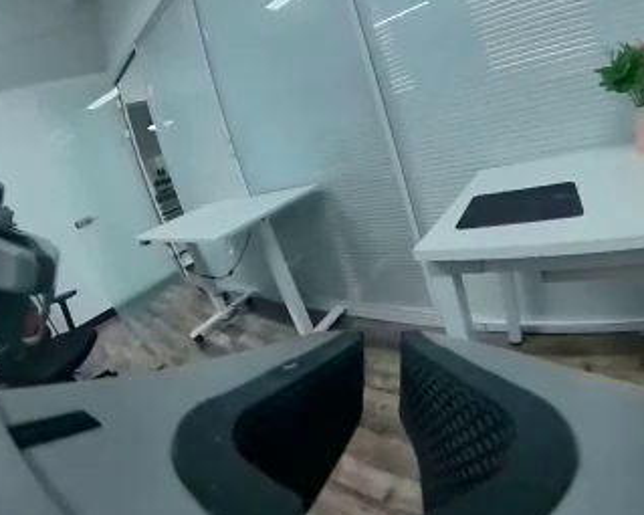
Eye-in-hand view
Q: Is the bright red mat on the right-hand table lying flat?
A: The mat on that table is lying flat, but it is black rather than bright red.
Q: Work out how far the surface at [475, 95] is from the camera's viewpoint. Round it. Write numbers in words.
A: eighty-seven centimetres
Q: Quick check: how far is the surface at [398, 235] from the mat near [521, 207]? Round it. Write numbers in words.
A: eighty-two centimetres
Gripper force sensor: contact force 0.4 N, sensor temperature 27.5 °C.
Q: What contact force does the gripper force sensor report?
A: The gripper force sensor reports a contact force of 0.4 N.
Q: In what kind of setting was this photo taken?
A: It was taken indoors, in an office-like room with glass partitions and a wood-look floor.
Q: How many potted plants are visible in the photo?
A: One potted plant.
